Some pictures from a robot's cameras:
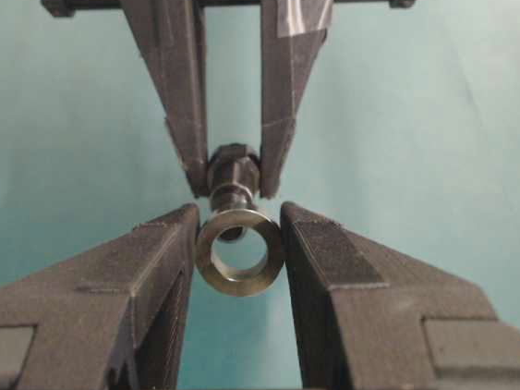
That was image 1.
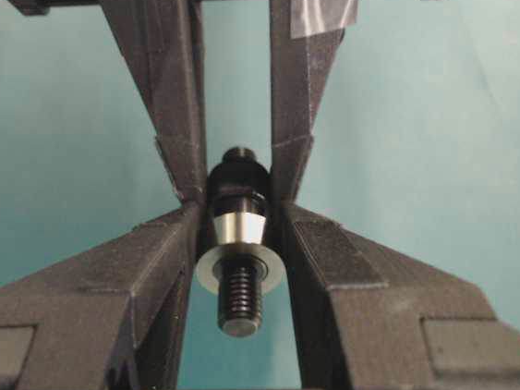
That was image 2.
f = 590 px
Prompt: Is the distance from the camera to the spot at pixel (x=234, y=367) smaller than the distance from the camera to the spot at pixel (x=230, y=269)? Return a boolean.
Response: false

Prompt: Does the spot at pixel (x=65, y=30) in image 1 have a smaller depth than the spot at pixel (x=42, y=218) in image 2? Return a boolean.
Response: false

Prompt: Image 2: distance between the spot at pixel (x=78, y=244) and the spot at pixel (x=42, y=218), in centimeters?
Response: 1.8

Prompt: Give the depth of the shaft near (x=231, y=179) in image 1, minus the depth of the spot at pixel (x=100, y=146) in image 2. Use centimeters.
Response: -9.5

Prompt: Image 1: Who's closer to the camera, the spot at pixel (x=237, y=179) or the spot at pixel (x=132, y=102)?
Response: spot at pixel (x=237, y=179)

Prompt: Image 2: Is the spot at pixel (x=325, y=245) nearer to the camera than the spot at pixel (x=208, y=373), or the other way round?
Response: spot at pixel (x=325, y=245)

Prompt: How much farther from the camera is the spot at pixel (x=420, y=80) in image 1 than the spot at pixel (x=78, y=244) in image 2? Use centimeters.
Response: 9.2

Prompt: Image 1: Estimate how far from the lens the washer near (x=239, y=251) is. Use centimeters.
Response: 23.0

